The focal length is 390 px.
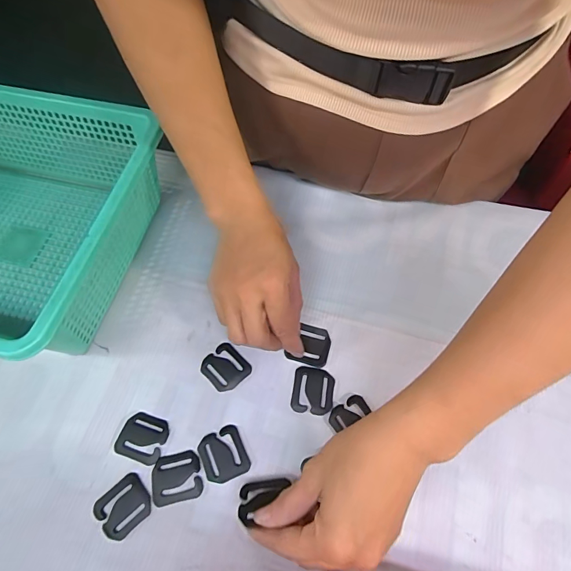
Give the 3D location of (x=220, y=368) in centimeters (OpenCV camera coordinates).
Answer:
(-5.7, 7.4, 34.7)

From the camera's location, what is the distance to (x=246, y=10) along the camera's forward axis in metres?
0.293

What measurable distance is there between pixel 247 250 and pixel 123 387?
0.546 feet

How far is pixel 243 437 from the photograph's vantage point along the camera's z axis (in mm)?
322

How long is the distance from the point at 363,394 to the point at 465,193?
0.747 ft

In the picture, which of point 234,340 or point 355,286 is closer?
point 234,340

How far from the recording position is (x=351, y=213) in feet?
1.375

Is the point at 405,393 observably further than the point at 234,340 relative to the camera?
No

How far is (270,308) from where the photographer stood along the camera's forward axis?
30.8cm

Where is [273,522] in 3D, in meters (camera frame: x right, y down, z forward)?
(-0.008, 0.155, 0.254)

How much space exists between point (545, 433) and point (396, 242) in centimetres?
21.0

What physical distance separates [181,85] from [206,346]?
21.5 cm

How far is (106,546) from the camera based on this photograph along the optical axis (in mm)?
289

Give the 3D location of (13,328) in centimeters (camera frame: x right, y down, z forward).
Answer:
(-25.9, 4.1, 37.1)

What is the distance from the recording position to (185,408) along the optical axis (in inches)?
13.15

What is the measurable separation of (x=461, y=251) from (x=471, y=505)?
0.231m

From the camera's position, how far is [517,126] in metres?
0.348

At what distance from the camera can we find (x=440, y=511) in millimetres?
292

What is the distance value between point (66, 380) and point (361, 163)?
32.2 cm

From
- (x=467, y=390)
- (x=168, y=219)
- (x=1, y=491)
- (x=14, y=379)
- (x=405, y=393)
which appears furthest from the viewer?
(x=168, y=219)

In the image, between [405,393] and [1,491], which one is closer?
[405,393]

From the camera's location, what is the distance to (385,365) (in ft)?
1.125

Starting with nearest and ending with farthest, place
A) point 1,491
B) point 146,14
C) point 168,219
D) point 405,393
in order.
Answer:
1. point 405,393
2. point 146,14
3. point 1,491
4. point 168,219
